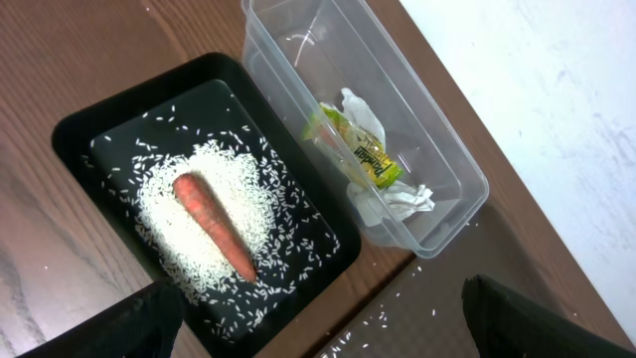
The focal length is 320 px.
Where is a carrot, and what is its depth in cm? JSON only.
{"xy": [209, 214], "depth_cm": 31.8}
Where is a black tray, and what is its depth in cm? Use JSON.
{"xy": [209, 88], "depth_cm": 37.0}
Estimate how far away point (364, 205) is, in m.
0.366
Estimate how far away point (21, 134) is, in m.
0.297
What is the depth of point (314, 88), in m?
0.424
